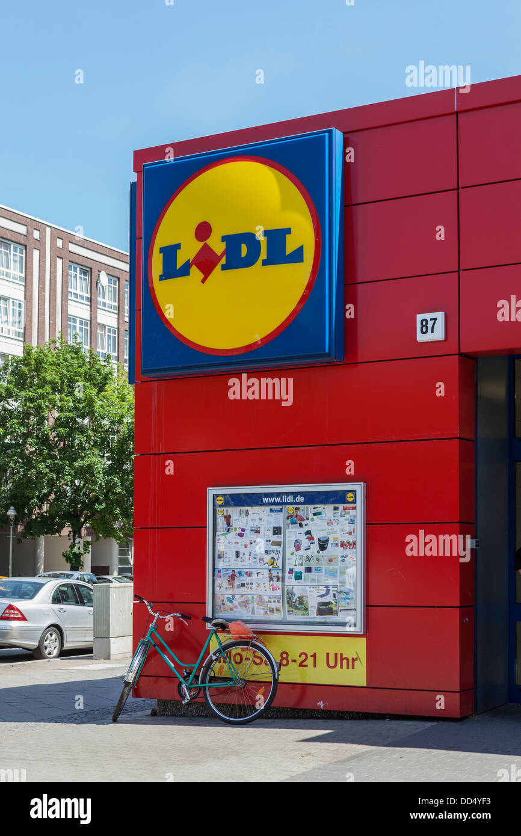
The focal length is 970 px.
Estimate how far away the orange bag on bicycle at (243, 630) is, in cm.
946.1
